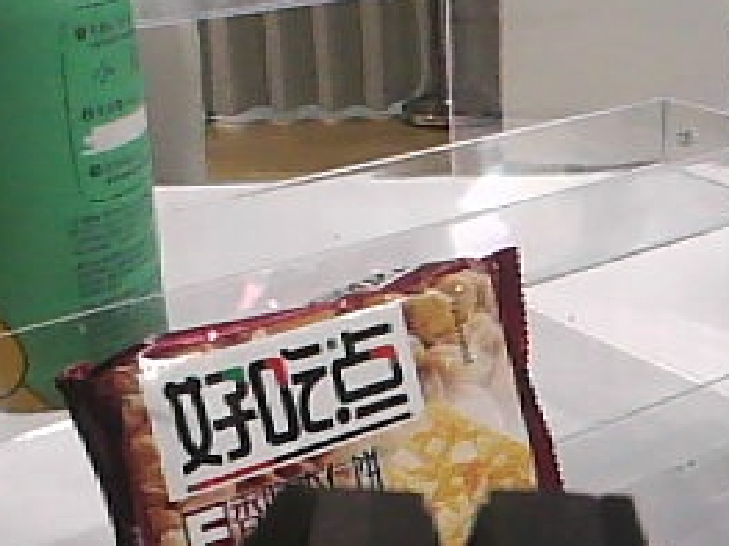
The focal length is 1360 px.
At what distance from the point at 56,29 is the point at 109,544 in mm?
229

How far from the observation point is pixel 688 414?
586 millimetres

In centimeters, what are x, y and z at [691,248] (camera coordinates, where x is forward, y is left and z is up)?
(78.6, -19.2, 1.5)

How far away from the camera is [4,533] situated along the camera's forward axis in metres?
0.528

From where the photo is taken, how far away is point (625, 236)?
0.488 metres

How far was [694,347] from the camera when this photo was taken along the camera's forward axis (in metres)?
0.652

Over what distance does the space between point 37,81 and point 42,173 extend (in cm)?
2.4

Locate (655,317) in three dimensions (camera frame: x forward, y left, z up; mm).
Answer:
(688, -149, -23)

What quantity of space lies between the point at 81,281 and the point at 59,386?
0.108ft

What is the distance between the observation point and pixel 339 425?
0.375 meters

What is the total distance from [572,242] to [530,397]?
3.21 inches

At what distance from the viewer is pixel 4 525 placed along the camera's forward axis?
0.535 m

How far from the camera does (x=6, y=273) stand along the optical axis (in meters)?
0.371

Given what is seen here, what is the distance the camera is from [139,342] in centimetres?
38.1

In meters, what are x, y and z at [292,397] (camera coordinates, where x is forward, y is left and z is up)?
(0.368, 0.019, -0.034)

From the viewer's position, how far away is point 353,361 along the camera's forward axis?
1.243 feet
